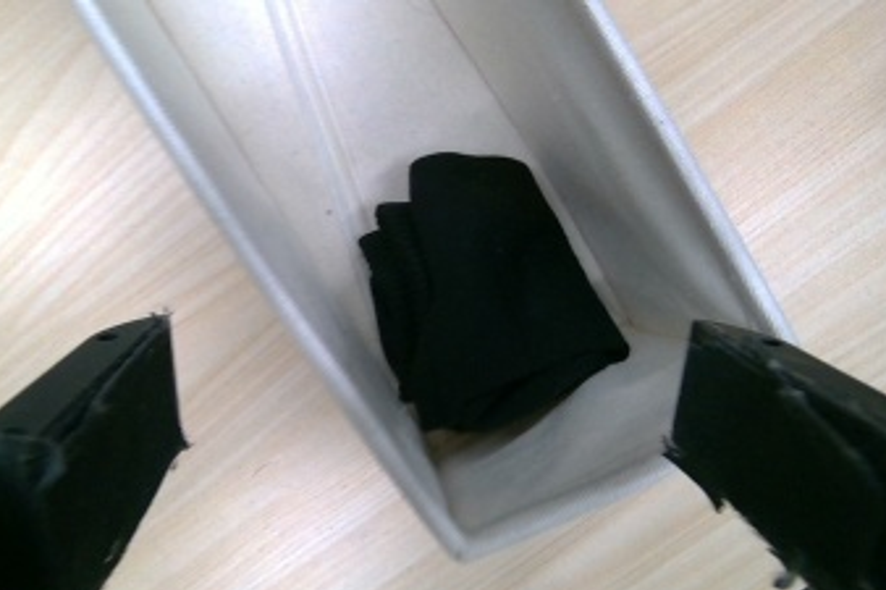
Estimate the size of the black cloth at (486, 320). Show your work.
Actual size ~ 9.1 cm
Endpoints: (409, 182), (536, 409)
Size in pixels = sqrt((536 - 409)**2 + (409 - 182)**2) = 260 px
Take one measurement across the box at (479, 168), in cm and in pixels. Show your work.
Actual size ~ 10.3 cm
Endpoints: (274, 300), (638, 66)
Size in pixels = sqrt((638 - 274)**2 + (300 - 66)**2) = 433 px
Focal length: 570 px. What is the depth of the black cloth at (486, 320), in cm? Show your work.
Depth = focal length * actual size / size in pixels = 570 * 9.1 / 260 = 19.9 cm
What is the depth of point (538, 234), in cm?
20.4
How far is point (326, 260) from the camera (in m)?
0.233
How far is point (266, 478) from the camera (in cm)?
24.8
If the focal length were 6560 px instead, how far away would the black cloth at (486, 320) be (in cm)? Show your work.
Depth = focal length * actual size / size in pixels = 6560 * 9.1 / 260 = 229.6 cm
